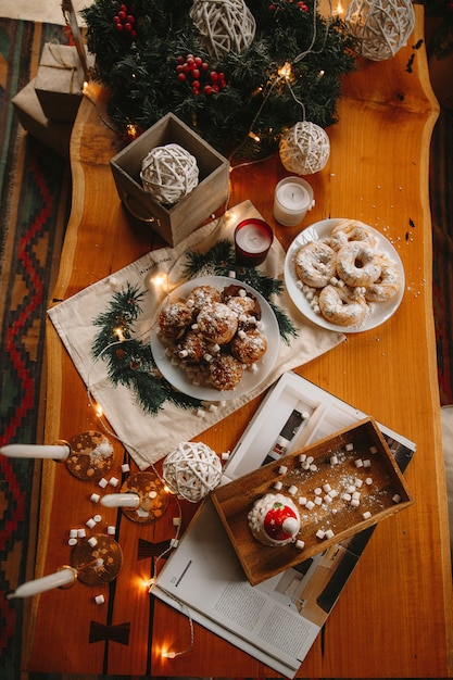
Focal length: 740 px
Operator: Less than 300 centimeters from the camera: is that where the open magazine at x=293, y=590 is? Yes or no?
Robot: yes
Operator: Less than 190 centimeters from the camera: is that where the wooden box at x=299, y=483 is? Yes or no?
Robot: yes
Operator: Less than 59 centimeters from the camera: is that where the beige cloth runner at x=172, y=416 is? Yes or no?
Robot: no
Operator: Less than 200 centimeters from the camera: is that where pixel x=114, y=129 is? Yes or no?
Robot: yes
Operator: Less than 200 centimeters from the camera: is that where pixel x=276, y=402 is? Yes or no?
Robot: yes
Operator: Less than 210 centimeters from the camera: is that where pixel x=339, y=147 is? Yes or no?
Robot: yes
